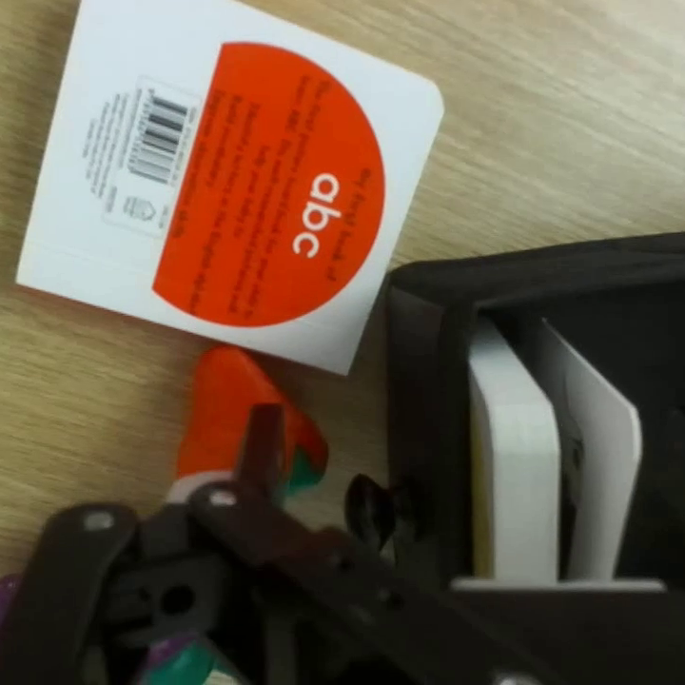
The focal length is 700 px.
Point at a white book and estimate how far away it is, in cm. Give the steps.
Position in the image: (515, 436)
Edge pixels: (472, 452), (559, 450)
Apparent size = √((559 − 472)² + (452 − 450)²) = 87 px
True size ≈ 1.9 cm
Distance from the camera = focal length × true size ÷ apparent size = 700 × 1.9 ÷ 87 = 15.3 cm
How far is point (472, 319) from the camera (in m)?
0.162
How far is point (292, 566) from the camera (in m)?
0.091
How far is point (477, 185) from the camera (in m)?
0.225
